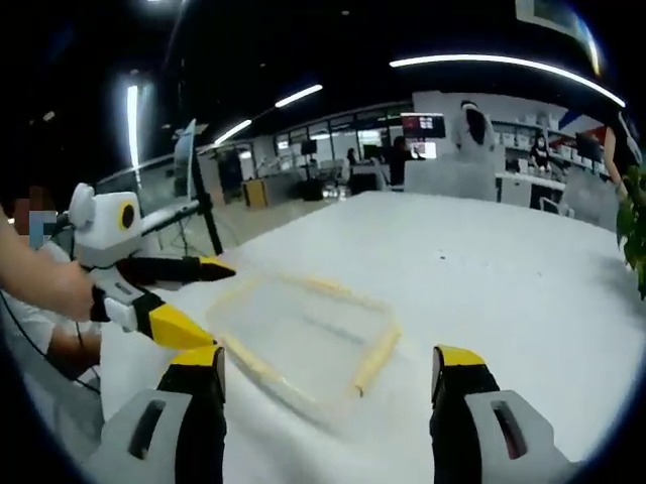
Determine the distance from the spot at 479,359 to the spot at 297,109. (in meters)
6.26 m
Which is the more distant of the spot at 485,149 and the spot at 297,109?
The spot at 297,109
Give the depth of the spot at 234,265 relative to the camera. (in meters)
0.46 m
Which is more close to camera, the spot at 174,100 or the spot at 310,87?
The spot at 174,100
